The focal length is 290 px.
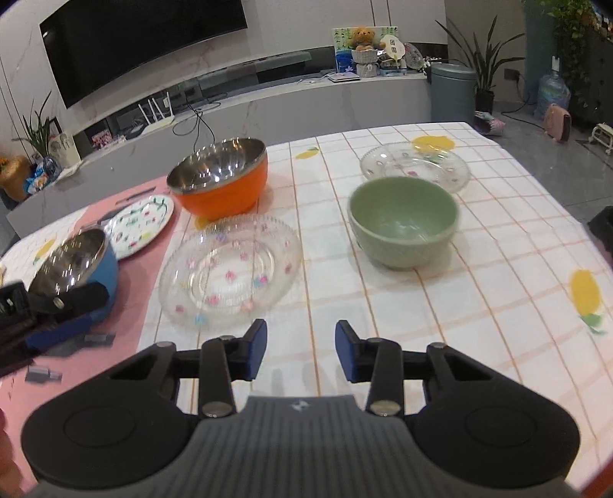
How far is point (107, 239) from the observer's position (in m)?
0.254

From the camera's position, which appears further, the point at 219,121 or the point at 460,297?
the point at 219,121

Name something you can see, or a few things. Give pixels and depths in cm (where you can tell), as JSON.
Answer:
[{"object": "grey counter", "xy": [268, 103], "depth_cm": 126.6}, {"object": "orange steel bowl", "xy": [220, 177]}, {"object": "blue steel bowl", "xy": [74, 264], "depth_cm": 26.9}, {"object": "checked lemon-print cloth", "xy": [479, 268], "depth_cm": 23.0}, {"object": "large glass plate", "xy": [230, 272]}, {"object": "green bowl", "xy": [403, 220], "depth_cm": 26.6}]

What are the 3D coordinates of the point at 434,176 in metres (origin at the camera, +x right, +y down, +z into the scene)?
(0.172, -0.106, 0.335)

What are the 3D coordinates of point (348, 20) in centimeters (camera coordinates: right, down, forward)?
(25.0, -130.2, 115.3)

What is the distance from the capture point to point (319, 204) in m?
0.338

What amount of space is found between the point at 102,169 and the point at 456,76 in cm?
194.6

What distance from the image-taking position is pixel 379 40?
47.47 inches

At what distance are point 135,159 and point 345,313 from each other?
158.5cm

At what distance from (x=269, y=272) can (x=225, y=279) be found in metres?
0.045

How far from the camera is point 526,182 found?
12.16 inches

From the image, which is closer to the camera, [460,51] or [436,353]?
[436,353]

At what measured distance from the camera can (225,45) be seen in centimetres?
120.8

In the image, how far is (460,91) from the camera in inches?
41.09

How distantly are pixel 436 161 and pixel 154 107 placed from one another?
1.602m

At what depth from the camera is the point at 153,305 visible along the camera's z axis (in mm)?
268

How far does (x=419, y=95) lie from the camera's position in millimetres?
1266
